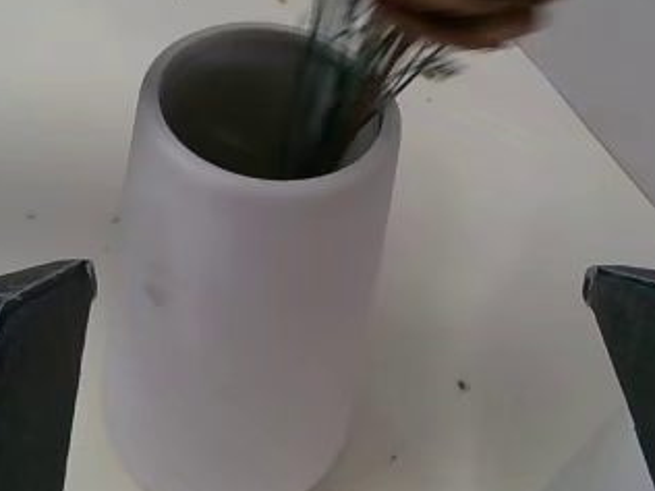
The distance between the camera and the spot at pixel (280, 212) comes out to 7 inches.
The front-to-back separation from the spot at pixel (9, 400) back to the spot at pixel (635, 220) is 13 inches.
Checking the spot at pixel (224, 36) against the spot at pixel (135, 452), the farther from the camera turns out to be the spot at pixel (135, 452).
In camera coordinates, the spot at pixel (467, 359) has a depth of 13 inches.
Along the camera's viewing axis, the spot at pixel (280, 454) is 9 inches out.
